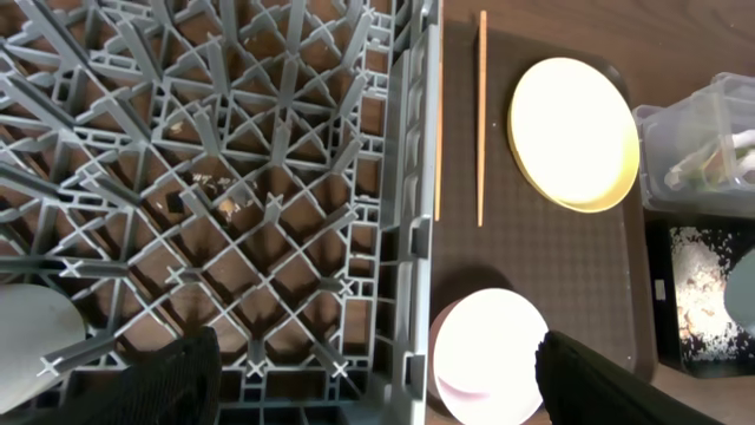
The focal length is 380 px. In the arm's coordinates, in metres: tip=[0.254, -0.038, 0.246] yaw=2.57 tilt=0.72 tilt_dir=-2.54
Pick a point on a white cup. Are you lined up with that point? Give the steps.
White cup: at (28, 342)
Where the gripper would land, going straight down: (286, 306)
Error right in the image ≈ -0.147 m
Error up in the image ≈ -0.017 m
Image right, in the arm's axes = (cos(yaw), sin(yaw)) = (cos(2.57), sin(2.57)) = (-0.841, 0.541)
Image up, in the arm's axes = (-sin(yaw), cos(yaw)) = (-0.541, -0.841)
Move = error right · image right + error up · image up = -0.147 · (-0.841, 0.541) + (-0.017) · (-0.541, -0.841) = (0.133, -0.065) m
New position = tip + move = (0.254, -0.038) + (0.133, -0.065) = (0.387, -0.103) m
Length of the move = √(0.133² + (-0.065)²) = 0.148 m
Lined up (within 0.02 m)? 0.148 ≥ 0.02, so no
